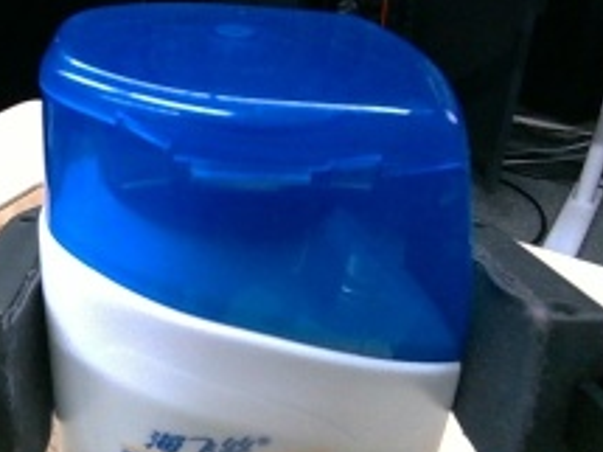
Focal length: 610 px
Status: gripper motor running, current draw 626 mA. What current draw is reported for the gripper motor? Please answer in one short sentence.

The reported current draw is 626 mA.

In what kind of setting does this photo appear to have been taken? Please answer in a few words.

Indoors, with cables in the background

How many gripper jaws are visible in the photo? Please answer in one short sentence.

Two gripper jaws are visible.

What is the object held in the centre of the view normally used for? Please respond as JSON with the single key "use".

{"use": "storing and dispensing a product such as shampoo or body wash"}

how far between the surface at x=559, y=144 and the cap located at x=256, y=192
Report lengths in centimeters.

I get 206.0 cm.

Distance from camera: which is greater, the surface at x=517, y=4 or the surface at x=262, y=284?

The surface at x=517, y=4 sits farther back.

